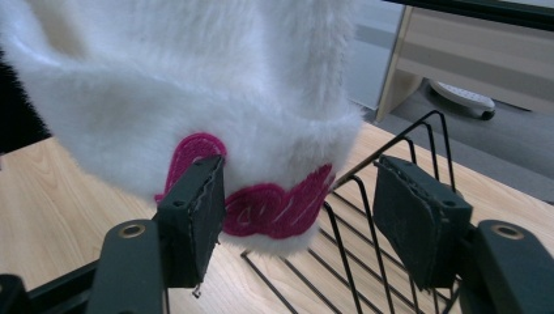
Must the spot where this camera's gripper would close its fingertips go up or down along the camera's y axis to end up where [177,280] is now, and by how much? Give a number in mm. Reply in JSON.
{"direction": "down", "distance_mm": 23}

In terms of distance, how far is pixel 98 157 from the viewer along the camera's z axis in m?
0.122

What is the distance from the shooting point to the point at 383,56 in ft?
4.591

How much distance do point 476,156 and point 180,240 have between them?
5.375 ft

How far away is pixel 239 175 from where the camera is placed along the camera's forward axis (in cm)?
12.2

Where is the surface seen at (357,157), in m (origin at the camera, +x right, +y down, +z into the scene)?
(0.134, 0.000, 0.468)

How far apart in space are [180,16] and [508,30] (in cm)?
137.9

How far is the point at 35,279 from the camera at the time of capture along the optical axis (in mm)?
309

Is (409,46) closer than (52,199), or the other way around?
(52,199)

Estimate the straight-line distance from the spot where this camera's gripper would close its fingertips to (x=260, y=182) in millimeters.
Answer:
20

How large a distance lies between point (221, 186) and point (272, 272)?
0.248m

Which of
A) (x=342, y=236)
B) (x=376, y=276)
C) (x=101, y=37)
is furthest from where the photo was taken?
(x=342, y=236)

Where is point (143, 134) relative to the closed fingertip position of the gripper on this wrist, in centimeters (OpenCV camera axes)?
(-6.4, -1.8, 0.4)

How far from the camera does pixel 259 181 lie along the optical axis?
12.4 centimetres

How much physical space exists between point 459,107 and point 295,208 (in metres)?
1.963

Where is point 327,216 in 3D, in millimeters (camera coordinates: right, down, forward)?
(68, 78, 376)

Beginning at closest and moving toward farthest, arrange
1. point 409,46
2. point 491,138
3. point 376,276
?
1. point 376,276
2. point 409,46
3. point 491,138

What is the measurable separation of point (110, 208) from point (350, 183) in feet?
1.114

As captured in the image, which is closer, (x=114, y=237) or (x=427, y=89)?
(x=114, y=237)

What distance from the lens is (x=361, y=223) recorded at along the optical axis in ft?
1.209

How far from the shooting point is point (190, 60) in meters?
0.117

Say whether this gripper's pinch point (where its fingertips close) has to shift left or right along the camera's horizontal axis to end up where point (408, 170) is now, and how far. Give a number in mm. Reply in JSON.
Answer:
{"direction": "right", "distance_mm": 31}

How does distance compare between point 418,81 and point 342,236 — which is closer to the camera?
point 342,236

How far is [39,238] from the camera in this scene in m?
0.347

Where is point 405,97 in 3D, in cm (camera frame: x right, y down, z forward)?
(81.9, -38.0, 178.2)

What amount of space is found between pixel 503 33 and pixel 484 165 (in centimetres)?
57.8

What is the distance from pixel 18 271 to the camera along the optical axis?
31.5 centimetres
